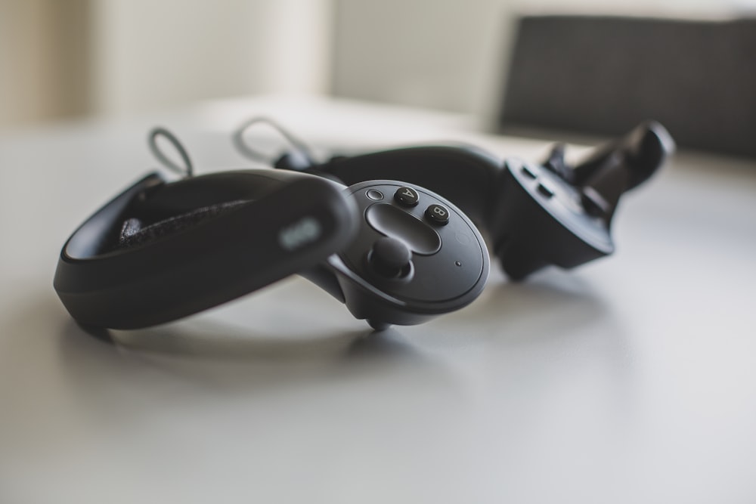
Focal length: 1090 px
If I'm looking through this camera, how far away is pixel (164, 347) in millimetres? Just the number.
401
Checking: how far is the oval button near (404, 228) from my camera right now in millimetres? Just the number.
409
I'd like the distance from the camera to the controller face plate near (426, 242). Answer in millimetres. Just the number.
407
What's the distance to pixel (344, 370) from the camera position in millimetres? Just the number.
397
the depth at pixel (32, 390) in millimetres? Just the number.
373
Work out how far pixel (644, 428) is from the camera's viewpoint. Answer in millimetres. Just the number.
377
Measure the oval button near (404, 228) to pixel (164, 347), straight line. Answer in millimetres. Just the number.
99
